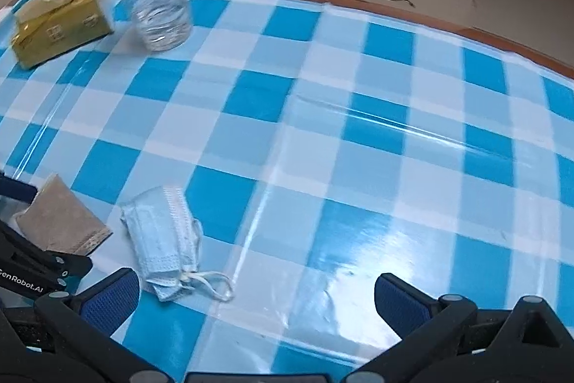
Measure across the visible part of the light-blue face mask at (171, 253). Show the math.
True size: about 7.8 cm
Endpoints: (139, 195), (192, 290)
Size in pixels = sqrt((192 - 139)^2 + (290 - 195)^2) = 109 px
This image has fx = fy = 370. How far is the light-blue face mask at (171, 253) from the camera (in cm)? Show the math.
Depth = focal length * true size / size in pixels = 370 * 7.8 / 109 = 26.5 cm
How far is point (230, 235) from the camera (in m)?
0.271
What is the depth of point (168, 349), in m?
0.237
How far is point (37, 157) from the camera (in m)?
0.323
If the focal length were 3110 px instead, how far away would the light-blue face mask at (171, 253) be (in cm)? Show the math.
Depth = focal length * true size / size in pixels = 3110 * 7.8 / 109 = 222.6 cm
